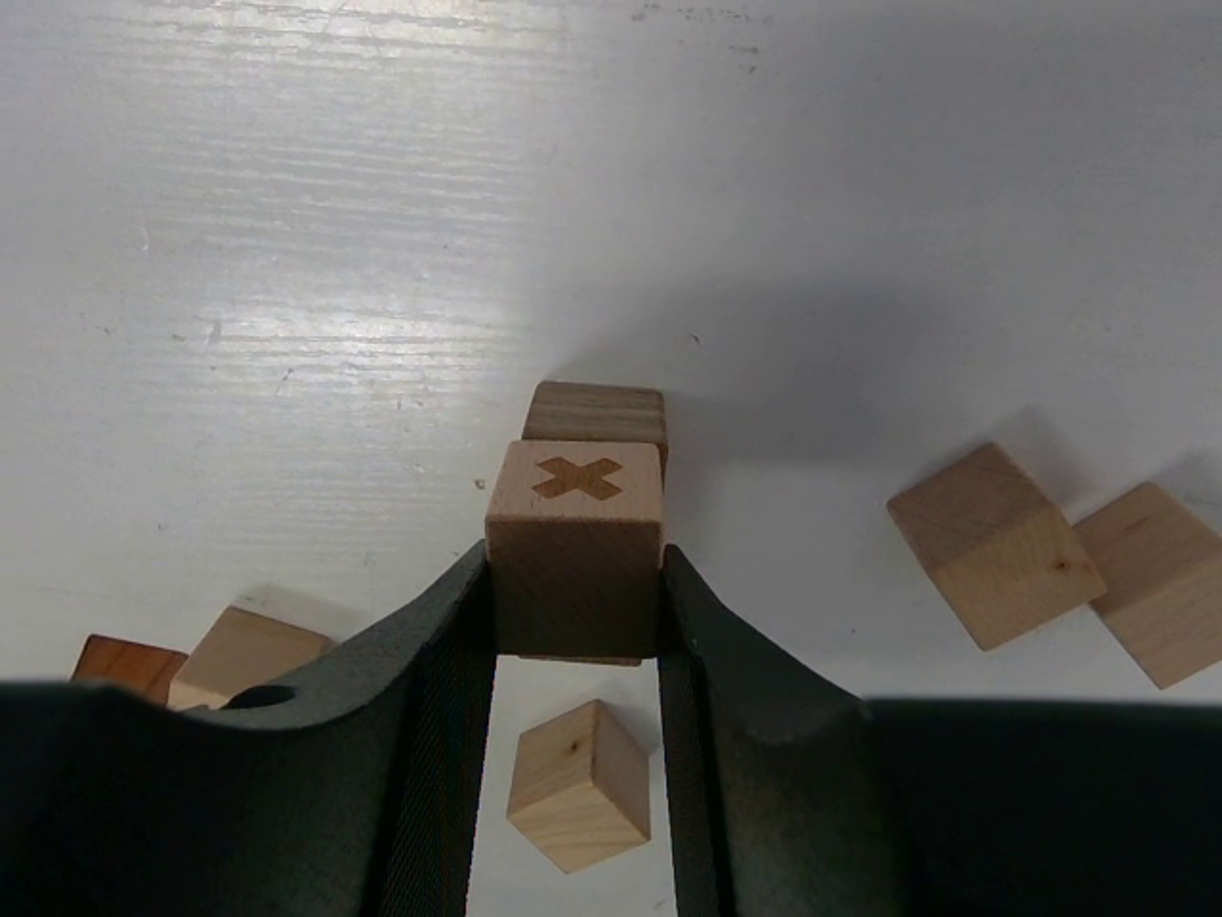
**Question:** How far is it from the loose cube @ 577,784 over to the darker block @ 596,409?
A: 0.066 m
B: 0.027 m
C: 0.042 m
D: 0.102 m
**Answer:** D

